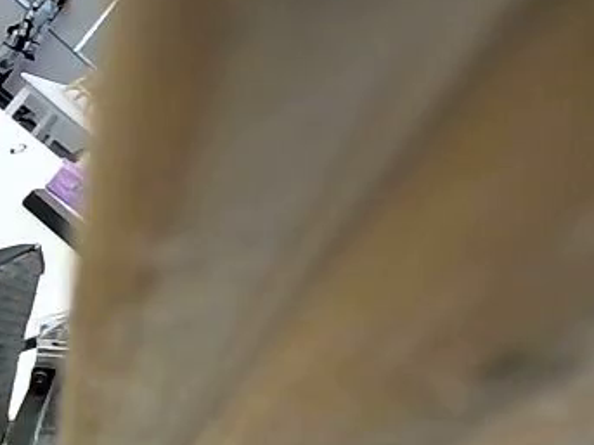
Question: distance camera the surface at (331,78)
[millimeters] Digits only.
Answer: 39

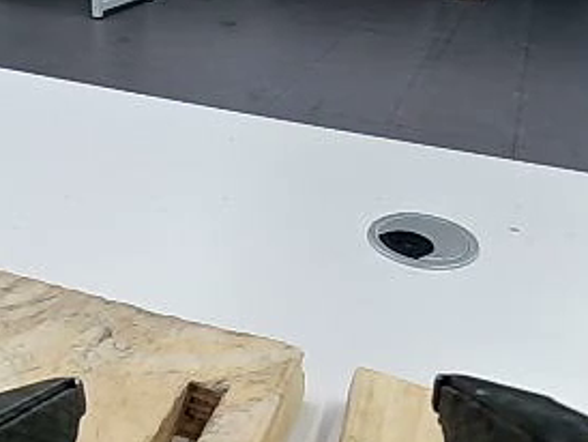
Question: distance camera the surface at (584,273)
[millimeters] Digits only.
Answer: 343

